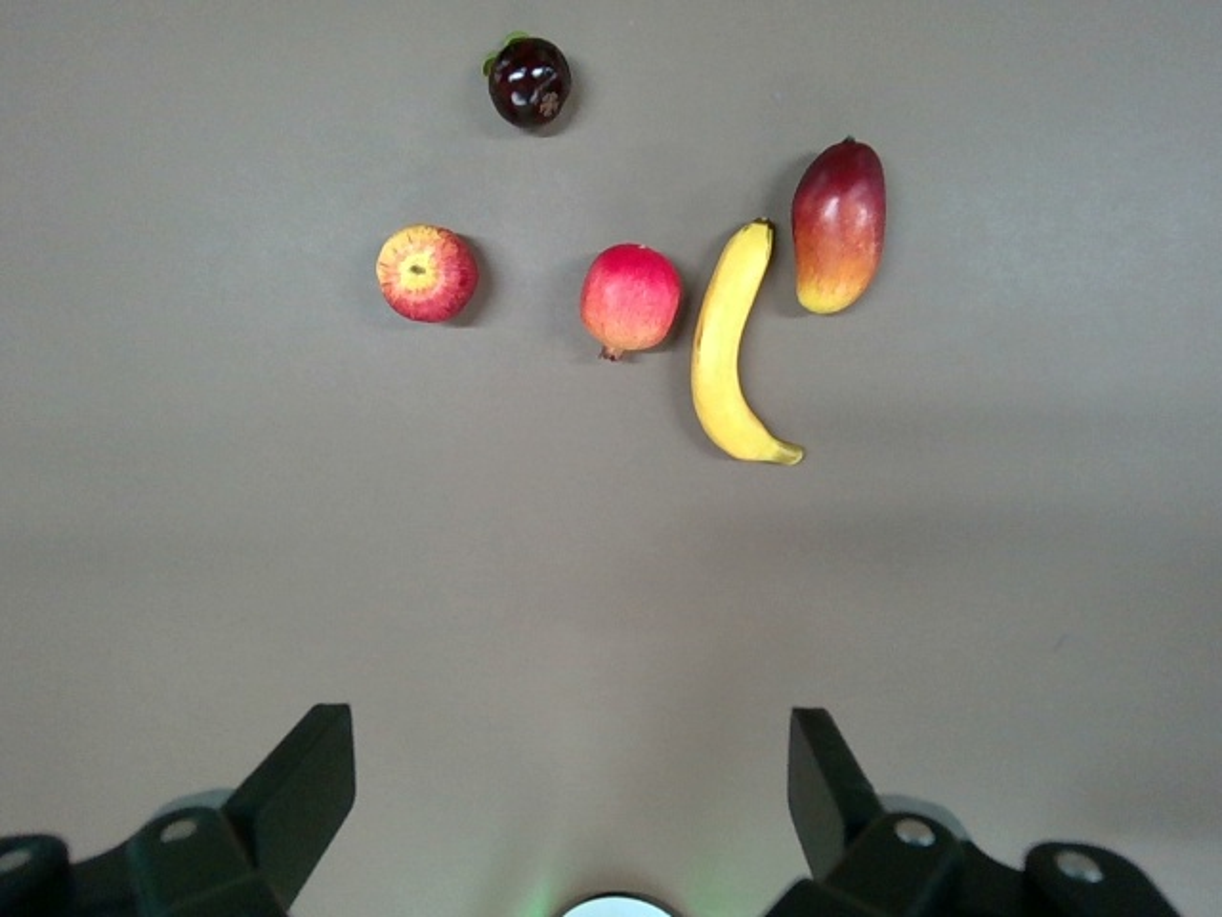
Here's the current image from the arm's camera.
The depth of the banana is 22.3 inches.
A grasp on the apple requires a jaw opening of about 2.9 inches.
